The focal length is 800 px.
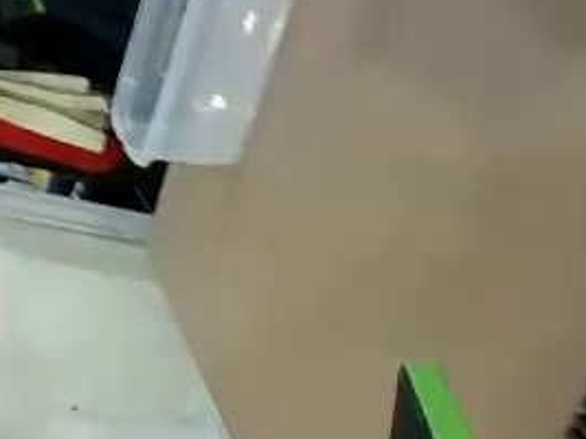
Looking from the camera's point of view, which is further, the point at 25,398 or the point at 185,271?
the point at 25,398

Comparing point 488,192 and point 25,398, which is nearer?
point 488,192

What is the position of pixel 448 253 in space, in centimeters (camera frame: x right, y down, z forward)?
(9.1, 2.0, 45.9)

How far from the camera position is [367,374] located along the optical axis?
0.51 m

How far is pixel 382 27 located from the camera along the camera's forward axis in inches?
23.04

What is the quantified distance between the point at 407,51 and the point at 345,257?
0.15 m

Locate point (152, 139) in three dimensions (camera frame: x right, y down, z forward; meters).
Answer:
(-0.130, -0.075, 0.730)

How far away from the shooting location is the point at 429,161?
496 millimetres

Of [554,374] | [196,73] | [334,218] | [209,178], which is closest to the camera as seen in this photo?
[554,374]

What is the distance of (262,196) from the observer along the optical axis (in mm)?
724

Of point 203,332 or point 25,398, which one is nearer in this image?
point 203,332

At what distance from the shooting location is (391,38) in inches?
22.42

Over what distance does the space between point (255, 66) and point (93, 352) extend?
1.50m

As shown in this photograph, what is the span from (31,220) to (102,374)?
0.47m

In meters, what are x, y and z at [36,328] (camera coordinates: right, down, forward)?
(-0.664, 0.291, 1.992)

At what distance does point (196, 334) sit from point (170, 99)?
24.5 cm

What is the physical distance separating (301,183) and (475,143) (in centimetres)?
22.2

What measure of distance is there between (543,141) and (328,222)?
22.8cm

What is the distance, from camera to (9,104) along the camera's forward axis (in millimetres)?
1900

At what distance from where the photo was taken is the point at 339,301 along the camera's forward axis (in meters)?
0.56

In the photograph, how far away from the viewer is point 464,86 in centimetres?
47.6

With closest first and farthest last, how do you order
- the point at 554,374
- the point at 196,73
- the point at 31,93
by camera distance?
the point at 554,374 → the point at 196,73 → the point at 31,93

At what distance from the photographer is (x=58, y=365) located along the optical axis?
6.705 feet
